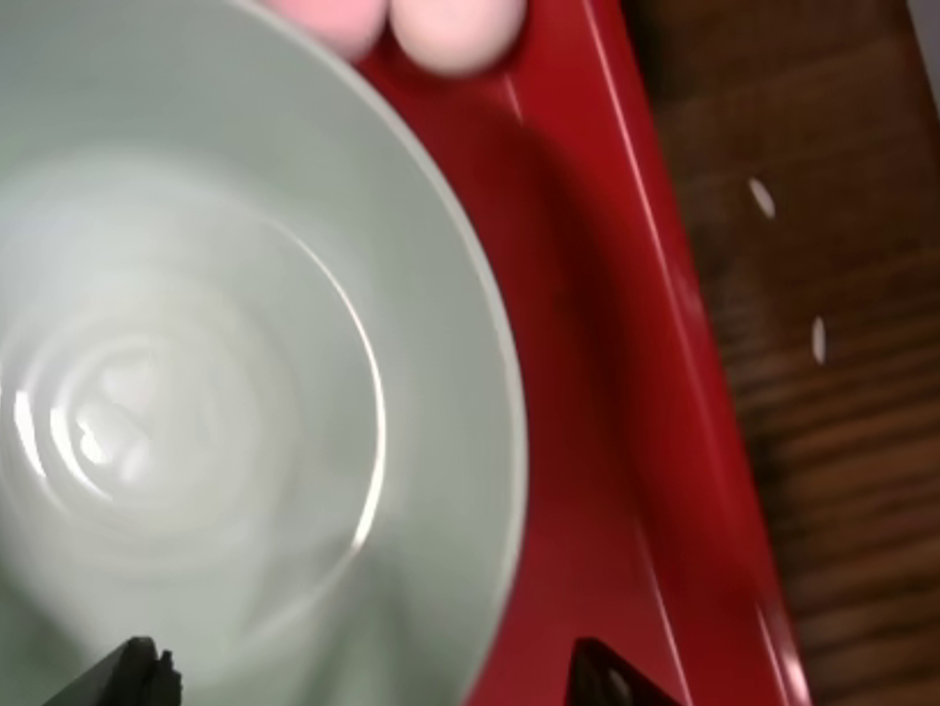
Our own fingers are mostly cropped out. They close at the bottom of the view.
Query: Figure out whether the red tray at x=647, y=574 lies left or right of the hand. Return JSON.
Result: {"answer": "right"}
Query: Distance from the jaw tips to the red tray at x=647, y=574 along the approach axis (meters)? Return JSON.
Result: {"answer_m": 0.036}
